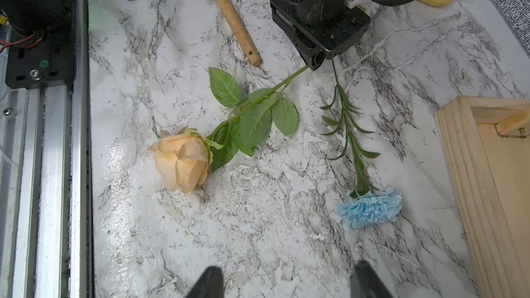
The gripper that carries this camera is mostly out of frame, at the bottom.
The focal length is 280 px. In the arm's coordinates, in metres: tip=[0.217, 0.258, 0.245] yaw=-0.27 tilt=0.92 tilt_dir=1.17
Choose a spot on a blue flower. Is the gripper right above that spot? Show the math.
Blue flower: pixel (375, 208)
Where the gripper would land: (251, 273)
Error right in the picture ≈ 0.128 m
Error up in the picture ≈ 0.060 m
Picture right, in the arm's axes = (cos(yaw), sin(yaw)) = (cos(-0.27), sin(-0.27)) = (0.964, -0.267)
Picture up, in the arm's axes = (-sin(yaw), cos(yaw)) = (0.267, 0.964)
Move = error right × picture right + error up × picture up = 0.128 × (0.964, -0.267) + 0.060 × (0.267, 0.964) = (0.139, 0.024) m
Goal = tip + move = (0.217, 0.258) + (0.139, 0.024) = (0.356, 0.282) m
Length of the move = √(0.139² + 0.024²) = 0.141 m
Lined up (within 0.02 m)? 0.141 ≥ 0.02, so no
